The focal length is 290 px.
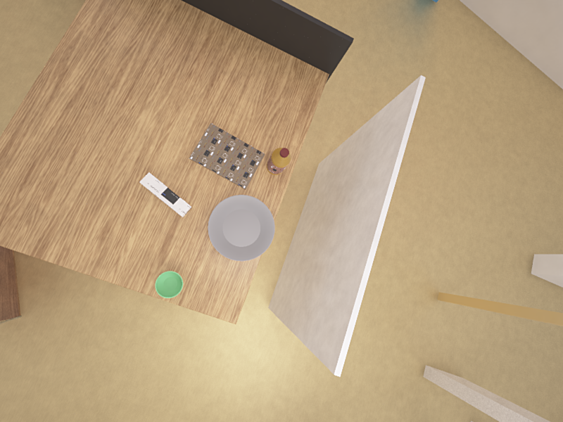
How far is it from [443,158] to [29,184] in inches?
104.24

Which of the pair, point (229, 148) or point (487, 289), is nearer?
point (229, 148)

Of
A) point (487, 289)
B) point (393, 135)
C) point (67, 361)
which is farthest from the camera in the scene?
point (487, 289)

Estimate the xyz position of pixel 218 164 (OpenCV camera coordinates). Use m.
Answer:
(-0.230, -0.171, 1.070)

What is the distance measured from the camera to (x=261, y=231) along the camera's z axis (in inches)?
42.27

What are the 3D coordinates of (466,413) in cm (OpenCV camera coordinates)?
(135.9, 148.9, 215.7)

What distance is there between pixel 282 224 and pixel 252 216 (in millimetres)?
986

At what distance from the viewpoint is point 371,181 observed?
1.152 m

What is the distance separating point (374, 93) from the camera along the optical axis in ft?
7.794

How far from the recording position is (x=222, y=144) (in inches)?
42.66

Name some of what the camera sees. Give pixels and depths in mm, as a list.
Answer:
- plate (241,228): 1061 mm
- bottle (278,161): 996 mm
- bowl (169,284): 981 mm
- book (227,156): 1081 mm

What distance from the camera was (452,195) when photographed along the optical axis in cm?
240.4

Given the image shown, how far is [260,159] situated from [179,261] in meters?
0.470

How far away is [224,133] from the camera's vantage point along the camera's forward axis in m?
1.090

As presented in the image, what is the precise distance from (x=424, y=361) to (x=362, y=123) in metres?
1.842

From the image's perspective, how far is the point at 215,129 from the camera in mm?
1086

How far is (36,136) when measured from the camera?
0.960 m

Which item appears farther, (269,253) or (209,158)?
(269,253)
